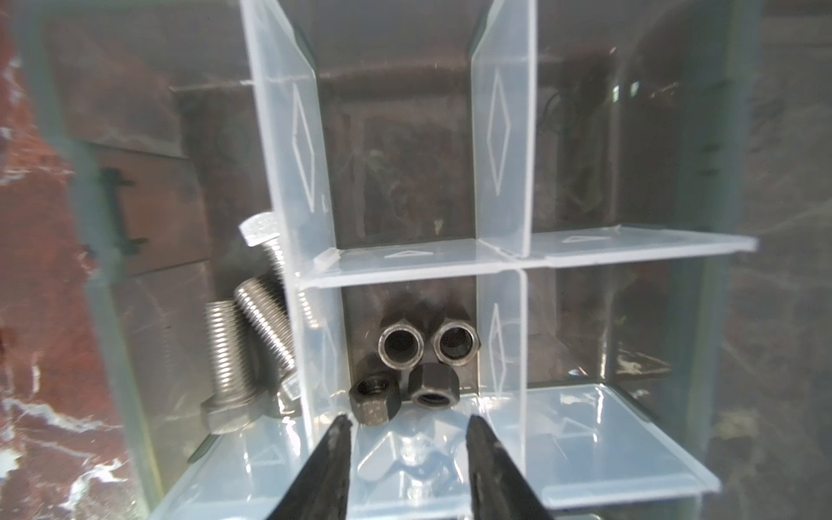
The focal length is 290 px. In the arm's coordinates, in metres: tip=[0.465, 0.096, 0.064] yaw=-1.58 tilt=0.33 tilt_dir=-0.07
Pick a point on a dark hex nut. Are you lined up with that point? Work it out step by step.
Dark hex nut: at (434, 380)
Where the gripper would land: (408, 370)
Offset right in the picture: about 0.011 m
Offset up in the picture: about -0.002 m
Picture right, in the arm's axes = (cos(yaw), sin(yaw)) = (cos(-1.58), sin(-1.58)) = (-0.009, -1.000)
Picture up, in the arm's axes = (-sin(yaw), cos(yaw)) = (1.000, -0.009)
Move = offset right * picture right + offset up * picture up = 0.011 * (-0.009, -1.000) + (-0.002) * (1.000, -0.009) = (-0.002, -0.011) m
Target = tip + move = (0.465, 0.096) + (-0.002, -0.011) = (0.463, 0.085) m
Length of the move = sqrt((-0.002)^2 + (-0.011)^2) = 0.011 m
Lined up (within 0.02 m)? 0.011 < 0.02, so yes
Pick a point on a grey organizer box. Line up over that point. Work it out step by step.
Grey organizer box: at (605, 457)
Where the gripper would land: (408, 370)
Offset right in the picture: about 0.070 m
Offset up in the picture: about -0.016 m
Picture right, in the arm's axes = (cos(yaw), sin(yaw)) = (cos(-1.58), sin(-1.58)) = (-0.009, -1.000)
Picture up, in the arm's axes = (-sin(yaw), cos(yaw)) = (1.000, -0.009)
Move = offset right * picture right + offset up * picture up = 0.070 * (-0.009, -1.000) + (-0.016) * (1.000, -0.009) = (-0.017, -0.070) m
Target = tip + move = (0.465, 0.096) + (-0.017, -0.070) = (0.448, 0.026) m
Length of the move = sqrt((-0.017)^2 + (-0.070)^2) = 0.072 m
Lined up to begin with (within 0.02 m)? 0.072 >= 0.02, so no
